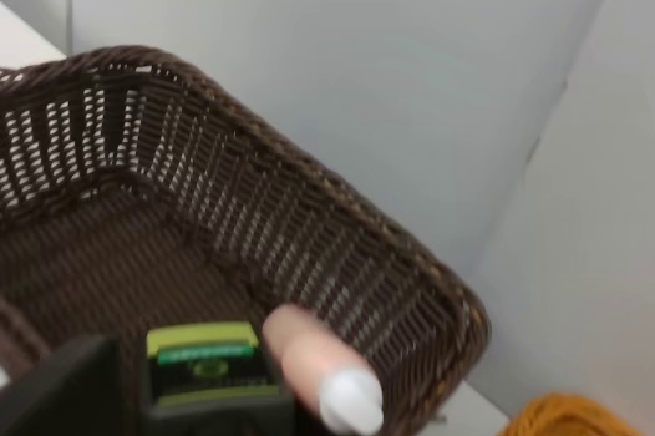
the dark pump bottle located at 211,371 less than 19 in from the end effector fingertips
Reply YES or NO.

YES.

